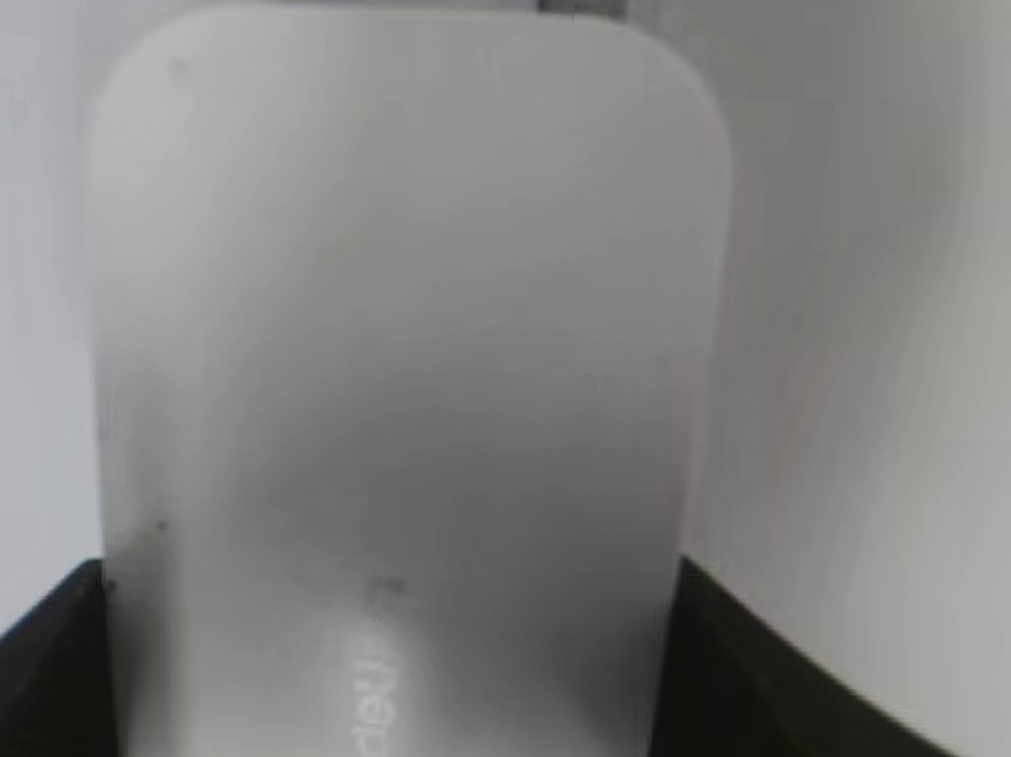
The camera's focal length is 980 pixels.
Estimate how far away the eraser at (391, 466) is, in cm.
9.9
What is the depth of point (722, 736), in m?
0.09
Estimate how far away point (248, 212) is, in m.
0.09
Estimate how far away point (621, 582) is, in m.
0.10
